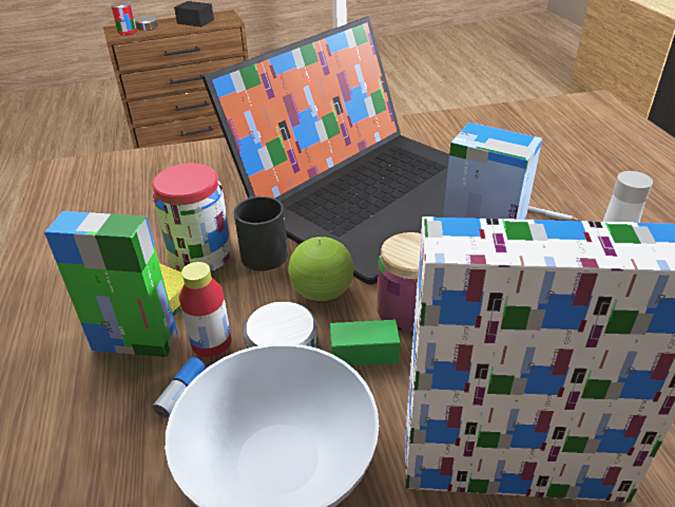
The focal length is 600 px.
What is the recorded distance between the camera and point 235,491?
56.0 cm

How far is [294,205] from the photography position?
924 mm

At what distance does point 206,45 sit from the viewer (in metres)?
2.432

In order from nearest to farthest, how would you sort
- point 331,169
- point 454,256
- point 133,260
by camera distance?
point 454,256
point 133,260
point 331,169

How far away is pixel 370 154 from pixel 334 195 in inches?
5.72

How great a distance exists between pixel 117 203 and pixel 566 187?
72.5cm

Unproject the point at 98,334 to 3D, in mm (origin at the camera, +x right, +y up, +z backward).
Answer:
(-275, -93, -691)

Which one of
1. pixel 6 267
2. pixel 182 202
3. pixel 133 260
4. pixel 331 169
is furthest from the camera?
pixel 331 169

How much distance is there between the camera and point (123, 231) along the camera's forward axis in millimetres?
601

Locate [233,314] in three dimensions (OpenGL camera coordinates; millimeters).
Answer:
(-131, -76, -756)

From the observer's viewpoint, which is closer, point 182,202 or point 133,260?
point 133,260

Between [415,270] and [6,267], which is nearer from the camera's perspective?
[415,270]

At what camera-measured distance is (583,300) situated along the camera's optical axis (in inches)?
15.91

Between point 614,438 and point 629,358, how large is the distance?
0.097m

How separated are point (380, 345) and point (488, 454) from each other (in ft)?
0.599

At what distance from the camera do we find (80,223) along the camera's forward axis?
61.5 centimetres

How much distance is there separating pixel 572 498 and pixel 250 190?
1.917ft

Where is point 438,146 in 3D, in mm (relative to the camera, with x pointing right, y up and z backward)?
(183, 194, -1089)

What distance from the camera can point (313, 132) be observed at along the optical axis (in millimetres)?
967

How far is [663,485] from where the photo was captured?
0.562 metres

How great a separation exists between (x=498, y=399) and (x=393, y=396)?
191 mm

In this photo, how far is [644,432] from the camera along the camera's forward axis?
485 mm
